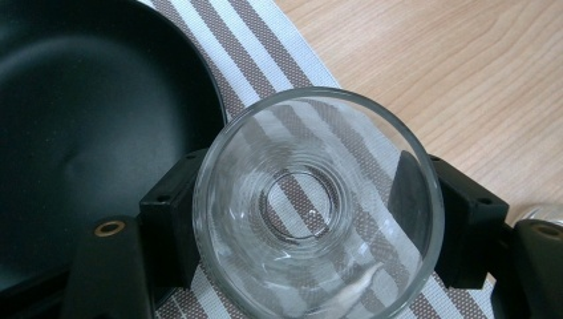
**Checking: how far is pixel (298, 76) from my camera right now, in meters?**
~0.194 m

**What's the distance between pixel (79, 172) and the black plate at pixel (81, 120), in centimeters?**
~3.4 cm

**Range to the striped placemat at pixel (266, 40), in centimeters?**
~19.9 cm

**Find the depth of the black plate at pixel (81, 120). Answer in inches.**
~7.4 in

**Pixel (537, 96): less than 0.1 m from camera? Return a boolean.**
false

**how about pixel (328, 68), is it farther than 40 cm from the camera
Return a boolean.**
false

